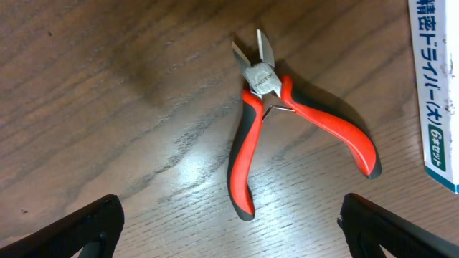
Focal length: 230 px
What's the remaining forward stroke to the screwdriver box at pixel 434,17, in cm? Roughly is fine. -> About 4 centimetres
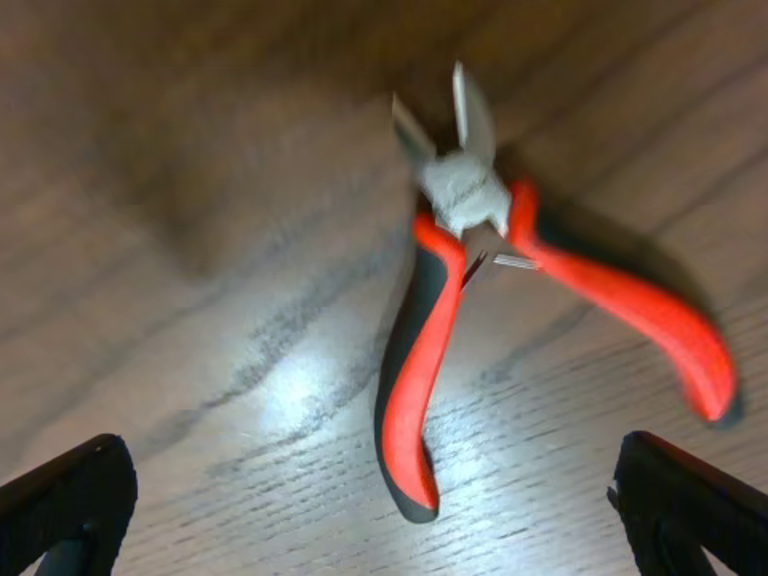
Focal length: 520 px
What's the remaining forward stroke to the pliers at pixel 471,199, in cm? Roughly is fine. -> About 3 centimetres
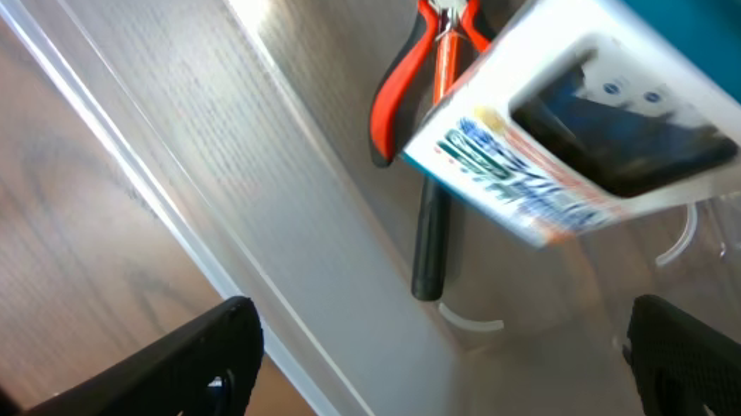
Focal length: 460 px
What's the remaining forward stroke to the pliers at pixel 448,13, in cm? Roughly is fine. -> About 13 centimetres
